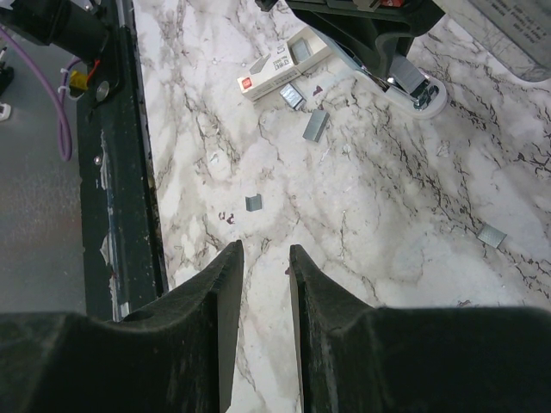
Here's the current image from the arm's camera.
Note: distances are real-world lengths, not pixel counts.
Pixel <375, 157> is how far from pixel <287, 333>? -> They're about 14.9 cm apart.
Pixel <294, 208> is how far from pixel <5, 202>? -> They're about 60.1 cm apart.
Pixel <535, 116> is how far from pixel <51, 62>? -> They're about 71.6 cm apart.
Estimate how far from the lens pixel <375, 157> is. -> Somewhere near 24.7 cm.
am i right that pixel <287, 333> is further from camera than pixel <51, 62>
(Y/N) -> N
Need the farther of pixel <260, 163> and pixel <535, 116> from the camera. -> Pixel <260, 163> lies farther out.
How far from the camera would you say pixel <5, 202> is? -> Estimated at 60.1 cm.
